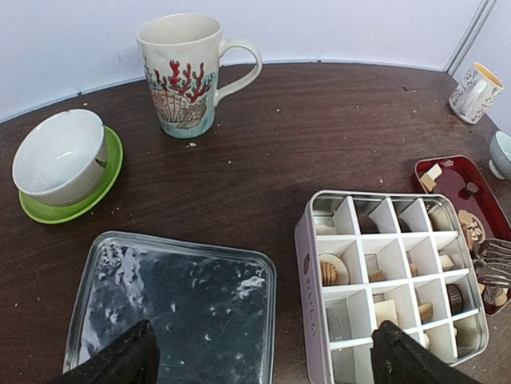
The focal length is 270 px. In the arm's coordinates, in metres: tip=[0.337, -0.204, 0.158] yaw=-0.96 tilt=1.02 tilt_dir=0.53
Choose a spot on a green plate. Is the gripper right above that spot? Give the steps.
Green plate: pixel (45, 214)
Spot straight below the gripper: (245, 350)
Gap right in the picture: about -0.235 m
Gap up in the picture: about 0.109 m
Picture right, in the arm's axes = (cos(yaw), sin(yaw)) = (cos(-0.96), sin(-0.96)) = (0.574, -0.819)
Picture up, in the arm's axes = (-sin(yaw), cos(yaw)) = (0.819, 0.574)
Move = gap right * picture right + gap up * picture up = -0.235 * (0.574, -0.819) + 0.109 * (0.819, 0.574) = (-0.046, 0.255) m
Goal = tip + move = (0.337, -0.204) + (-0.046, 0.255) = (0.291, 0.051) m
Distance to move = sqrt((-0.046)^2 + 0.255^2) = 0.259 m
Lined up (within 0.02 m)? 0.259 >= 0.02, so no
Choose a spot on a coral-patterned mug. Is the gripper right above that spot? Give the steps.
Coral-patterned mug: pixel (184, 47)
Spot straight below the gripper: (245, 350)
Gap right in the picture: about -0.075 m
Gap up in the picture: about 0.229 m
Picture right, in the arm's axes = (cos(yaw), sin(yaw)) = (cos(-0.96), sin(-0.96)) = (0.574, -0.819)
Picture up, in the arm's axes = (-sin(yaw), cos(yaw)) = (0.819, 0.574)
Move = gap right * picture right + gap up * picture up = -0.075 * (0.574, -0.819) + 0.229 * (0.819, 0.574) = (0.145, 0.193) m
Goal = tip + move = (0.337, -0.204) + (0.145, 0.193) = (0.482, -0.011) m
Distance to move = sqrt(0.145^2 + 0.193^2) = 0.241 m
Lined up (within 0.02 m)? 0.241 >= 0.02, so no
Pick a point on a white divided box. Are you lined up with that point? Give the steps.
White divided box: pixel (417, 226)
Spot straight below the gripper: (245, 350)
Gap right in the picture: about 0.183 m
Gap up in the picture: about 0.115 m
Picture right, in the arm's axes = (cos(yaw), sin(yaw)) = (cos(-0.96), sin(-0.96)) = (0.574, -0.819)
Picture up, in the arm's axes = (-sin(yaw), cos(yaw)) = (0.819, 0.574)
Move = gap right * picture right + gap up * picture up = 0.183 * (0.574, -0.819) + 0.115 * (0.819, 0.574) = (0.199, -0.084) m
Goal = tip + move = (0.337, -0.204) + (0.199, -0.084) = (0.536, -0.288) m
Distance to move = sqrt(0.199^2 + (-0.084)^2) = 0.216 m
Lined up (within 0.02 m)? 0.216 >= 0.02, so no
